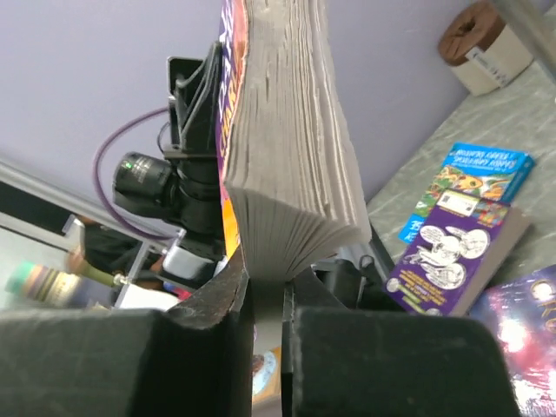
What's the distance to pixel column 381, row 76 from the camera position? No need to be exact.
about 67 cm

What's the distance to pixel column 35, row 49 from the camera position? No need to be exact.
about 58 cm

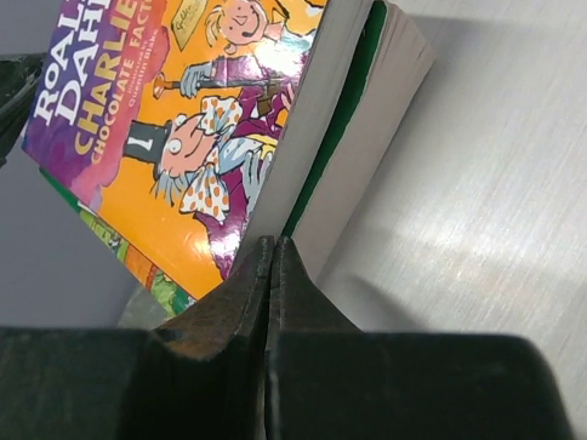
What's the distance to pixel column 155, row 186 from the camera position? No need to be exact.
about 18 cm

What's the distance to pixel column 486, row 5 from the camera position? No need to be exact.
about 16 cm

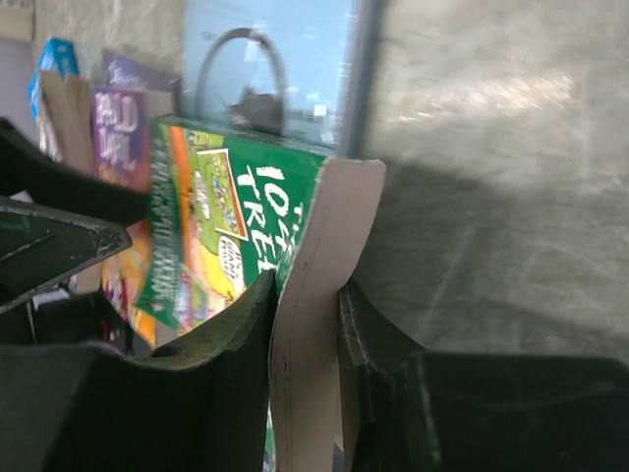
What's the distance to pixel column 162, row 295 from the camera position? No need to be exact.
about 25 cm

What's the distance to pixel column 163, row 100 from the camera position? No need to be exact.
about 26 cm

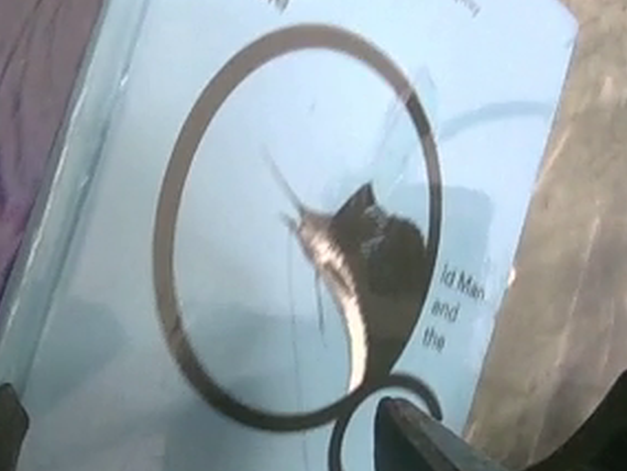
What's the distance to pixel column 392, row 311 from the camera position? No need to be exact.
about 22 cm

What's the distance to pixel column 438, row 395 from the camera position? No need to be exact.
about 24 cm

